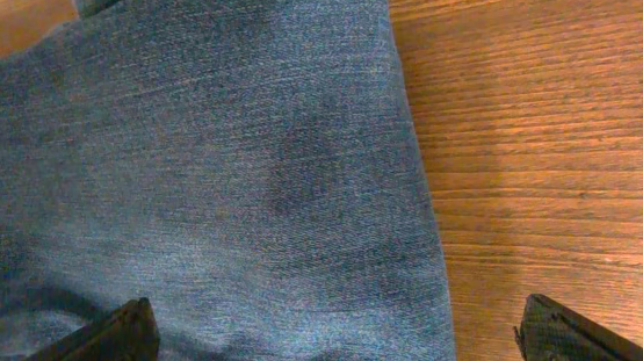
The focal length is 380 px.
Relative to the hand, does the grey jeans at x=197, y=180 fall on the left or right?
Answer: Hmm, left.
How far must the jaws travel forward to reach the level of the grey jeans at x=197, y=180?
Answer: Close to 5.2 centimeters.
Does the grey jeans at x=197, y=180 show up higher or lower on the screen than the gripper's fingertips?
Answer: The grey jeans at x=197, y=180 is higher in the picture.
